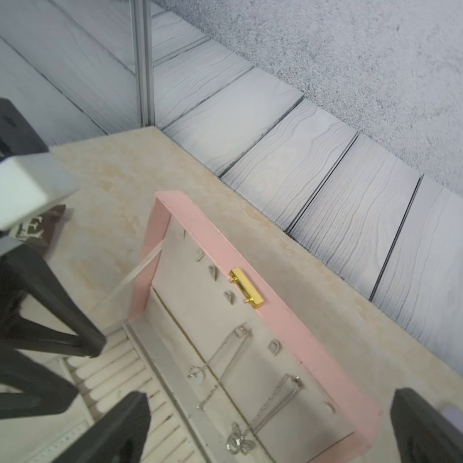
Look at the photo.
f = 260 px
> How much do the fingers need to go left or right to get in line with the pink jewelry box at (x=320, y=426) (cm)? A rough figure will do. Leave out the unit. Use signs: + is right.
3
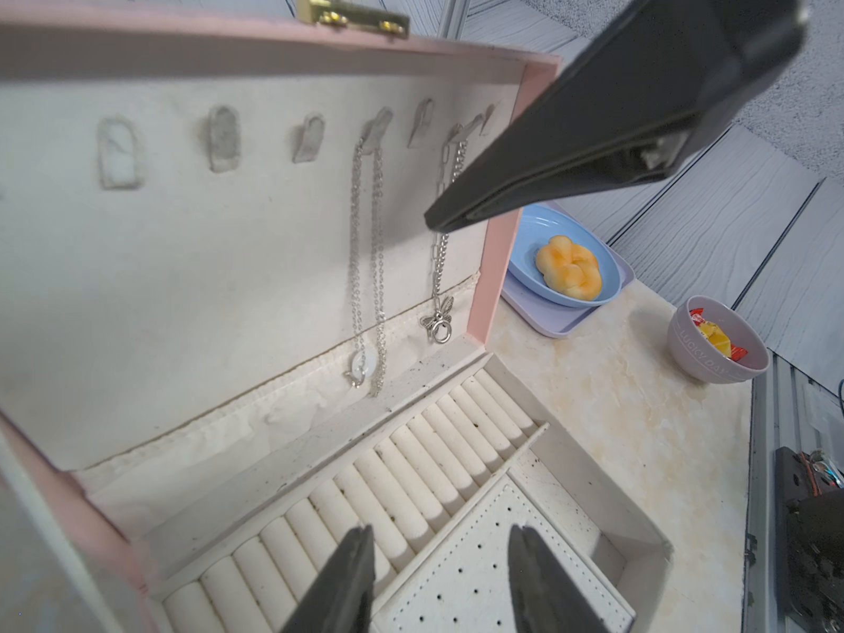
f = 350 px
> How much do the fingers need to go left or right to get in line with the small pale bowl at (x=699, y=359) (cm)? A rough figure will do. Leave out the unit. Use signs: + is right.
31
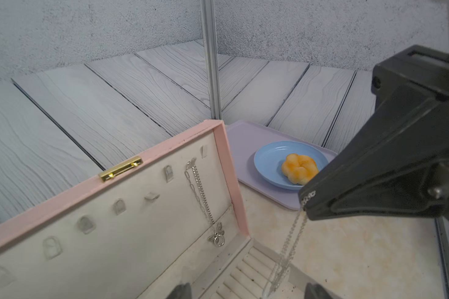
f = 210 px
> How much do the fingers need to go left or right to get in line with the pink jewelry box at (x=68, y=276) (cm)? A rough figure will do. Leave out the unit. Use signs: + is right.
-13
